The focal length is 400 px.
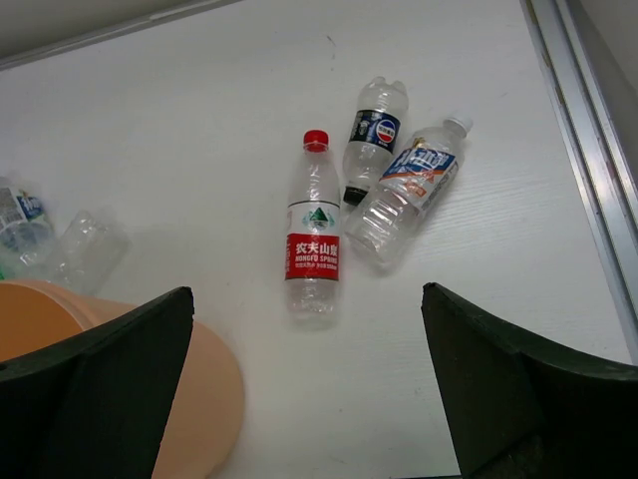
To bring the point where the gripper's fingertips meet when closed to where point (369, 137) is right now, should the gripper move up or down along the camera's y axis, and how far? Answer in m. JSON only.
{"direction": "up", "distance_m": 0.142}

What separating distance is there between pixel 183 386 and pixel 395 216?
0.879 feet

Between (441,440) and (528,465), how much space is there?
0.391 meters

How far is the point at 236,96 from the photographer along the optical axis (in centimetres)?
58.3

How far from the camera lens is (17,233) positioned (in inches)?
21.48

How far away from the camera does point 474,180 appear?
1.572 ft

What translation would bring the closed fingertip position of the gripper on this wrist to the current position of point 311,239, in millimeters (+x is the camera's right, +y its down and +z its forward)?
(-5, -23, 289)

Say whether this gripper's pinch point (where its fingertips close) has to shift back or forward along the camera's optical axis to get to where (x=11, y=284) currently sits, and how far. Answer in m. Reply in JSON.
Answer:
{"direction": "forward", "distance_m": 0.142}

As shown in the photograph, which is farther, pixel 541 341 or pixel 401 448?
pixel 401 448

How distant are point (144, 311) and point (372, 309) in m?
0.374

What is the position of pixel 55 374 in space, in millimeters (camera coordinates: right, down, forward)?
(-50, 25, 73)

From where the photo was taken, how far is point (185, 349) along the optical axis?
0.137 m

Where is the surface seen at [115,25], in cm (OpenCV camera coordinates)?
(-36.2, -38.1, 68.5)

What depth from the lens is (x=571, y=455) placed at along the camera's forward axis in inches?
2.50

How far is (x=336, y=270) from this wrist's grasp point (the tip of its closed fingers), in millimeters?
297

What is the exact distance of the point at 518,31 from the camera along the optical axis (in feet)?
1.689

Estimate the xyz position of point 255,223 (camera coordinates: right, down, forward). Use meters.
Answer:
(-0.087, -0.026, 0.526)

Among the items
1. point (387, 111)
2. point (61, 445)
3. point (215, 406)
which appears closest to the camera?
point (61, 445)

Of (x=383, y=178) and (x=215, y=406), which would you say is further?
(x=383, y=178)

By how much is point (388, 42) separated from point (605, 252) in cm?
38.6

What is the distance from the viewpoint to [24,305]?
303 millimetres

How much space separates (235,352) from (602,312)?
0.417 metres

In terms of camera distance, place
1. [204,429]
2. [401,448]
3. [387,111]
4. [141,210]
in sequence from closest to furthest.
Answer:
[204,429], [401,448], [387,111], [141,210]

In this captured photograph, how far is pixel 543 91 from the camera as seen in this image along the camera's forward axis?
0.488 meters

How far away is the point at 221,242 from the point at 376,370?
0.844 feet

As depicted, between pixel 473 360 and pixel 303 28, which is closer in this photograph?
pixel 473 360

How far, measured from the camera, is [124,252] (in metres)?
0.558
